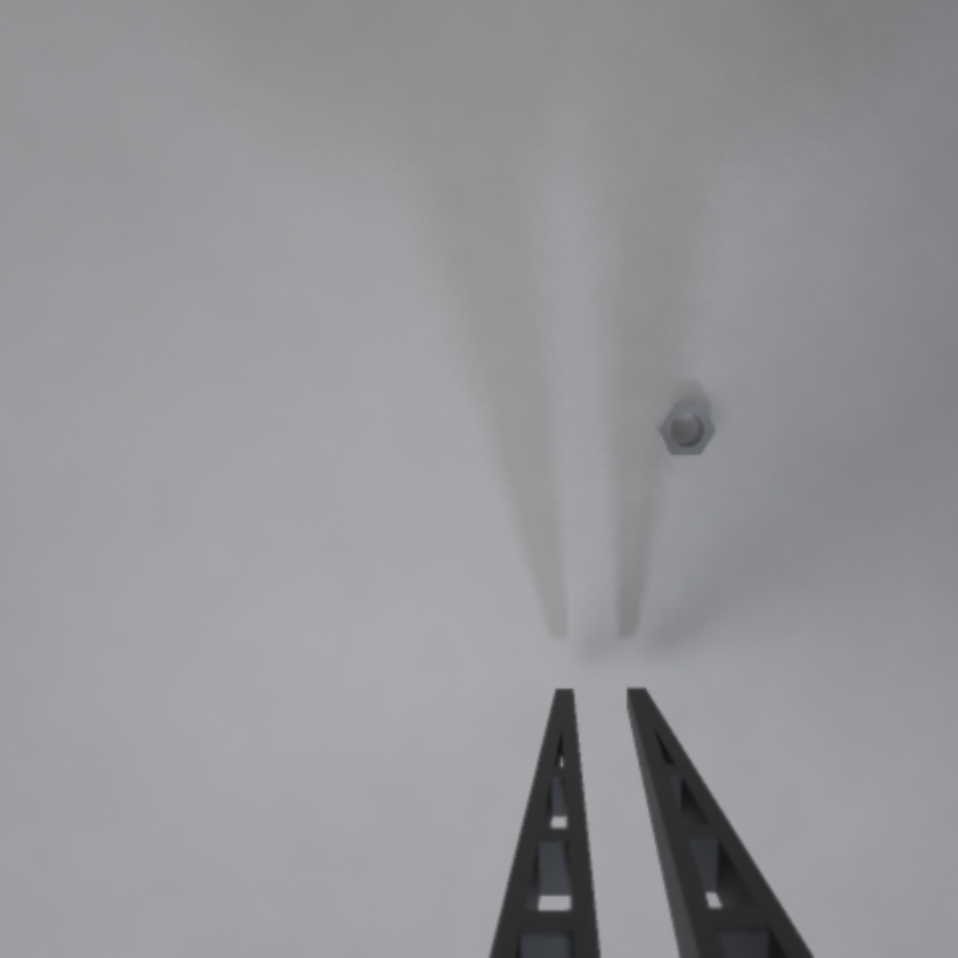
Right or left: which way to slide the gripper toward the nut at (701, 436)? Right.
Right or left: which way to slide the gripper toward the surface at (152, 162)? Left.
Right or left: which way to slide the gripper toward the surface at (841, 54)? Right.
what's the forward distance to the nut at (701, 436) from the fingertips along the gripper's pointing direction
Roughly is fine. 0.01 m or so.
